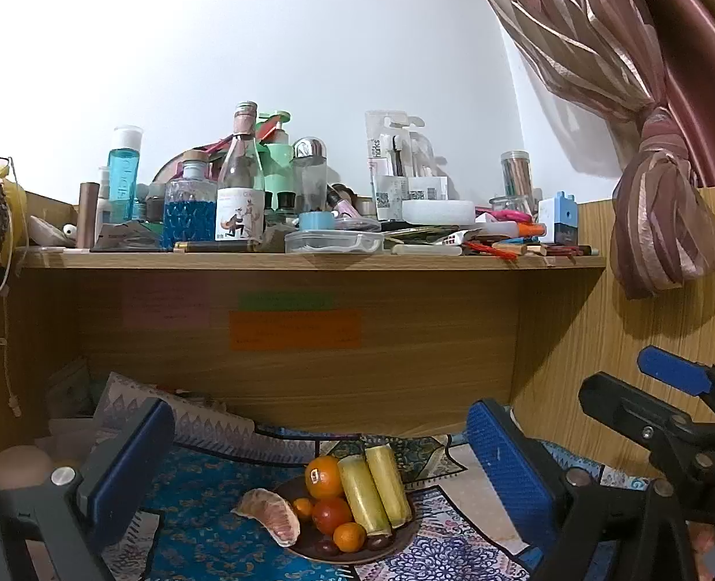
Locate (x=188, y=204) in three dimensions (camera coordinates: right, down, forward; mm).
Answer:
(-169, -89, 325)

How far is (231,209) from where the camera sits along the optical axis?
327 millimetres

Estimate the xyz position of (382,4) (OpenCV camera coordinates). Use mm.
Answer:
(68, -574, 543)

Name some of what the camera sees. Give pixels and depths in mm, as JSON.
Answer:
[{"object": "desk", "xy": [183, 539], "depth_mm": 305}, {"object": "plate", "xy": [395, 545], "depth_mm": 326}]

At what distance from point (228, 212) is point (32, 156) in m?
0.480

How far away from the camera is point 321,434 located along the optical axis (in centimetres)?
54.1

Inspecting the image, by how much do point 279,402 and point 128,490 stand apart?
494 millimetres

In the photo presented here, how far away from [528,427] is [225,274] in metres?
0.595

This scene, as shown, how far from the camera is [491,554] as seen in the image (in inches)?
11.98

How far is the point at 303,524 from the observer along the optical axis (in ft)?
1.177

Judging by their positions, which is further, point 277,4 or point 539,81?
point 539,81

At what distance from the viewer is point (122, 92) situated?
0.439m

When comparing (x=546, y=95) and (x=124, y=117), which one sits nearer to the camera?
(x=124, y=117)

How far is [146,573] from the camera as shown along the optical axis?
0.231 metres

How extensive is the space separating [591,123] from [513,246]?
323mm

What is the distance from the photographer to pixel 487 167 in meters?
0.622

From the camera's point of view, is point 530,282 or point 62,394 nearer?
point 62,394

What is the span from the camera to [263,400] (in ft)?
1.744
